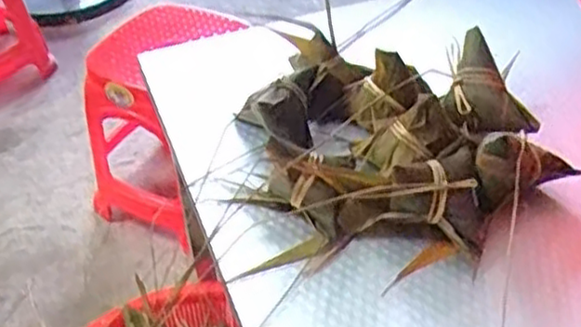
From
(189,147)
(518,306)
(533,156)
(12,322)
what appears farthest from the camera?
(12,322)

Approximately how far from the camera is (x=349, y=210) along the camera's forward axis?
631mm

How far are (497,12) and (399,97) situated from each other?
13.57 inches

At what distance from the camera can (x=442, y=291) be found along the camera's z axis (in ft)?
1.89

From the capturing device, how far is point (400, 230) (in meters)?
0.62

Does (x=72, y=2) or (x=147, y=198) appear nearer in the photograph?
(x=147, y=198)

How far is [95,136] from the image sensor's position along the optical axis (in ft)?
4.30

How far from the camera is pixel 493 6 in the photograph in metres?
0.96

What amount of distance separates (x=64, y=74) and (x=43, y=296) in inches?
28.12

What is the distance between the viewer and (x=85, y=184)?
58.10 inches

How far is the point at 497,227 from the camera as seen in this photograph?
59.4 centimetres

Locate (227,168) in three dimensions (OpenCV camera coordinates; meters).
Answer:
(-0.062, 0.005, 0.698)

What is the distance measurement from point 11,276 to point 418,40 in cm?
87.8

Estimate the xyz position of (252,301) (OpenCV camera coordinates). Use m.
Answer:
(-0.031, 0.110, 0.574)

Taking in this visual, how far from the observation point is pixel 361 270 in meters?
0.60

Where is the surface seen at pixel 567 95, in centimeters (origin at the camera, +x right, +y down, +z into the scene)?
(29.9, -7.3, 77.6)

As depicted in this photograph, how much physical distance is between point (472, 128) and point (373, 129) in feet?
0.31

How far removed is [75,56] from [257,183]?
4.855ft

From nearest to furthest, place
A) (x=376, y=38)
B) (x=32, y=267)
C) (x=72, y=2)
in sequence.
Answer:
(x=376, y=38) → (x=32, y=267) → (x=72, y=2)

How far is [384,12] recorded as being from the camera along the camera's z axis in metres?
0.92

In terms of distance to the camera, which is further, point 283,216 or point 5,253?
point 5,253

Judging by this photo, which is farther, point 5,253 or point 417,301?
point 5,253

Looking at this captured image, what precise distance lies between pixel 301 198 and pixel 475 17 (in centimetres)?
47.1
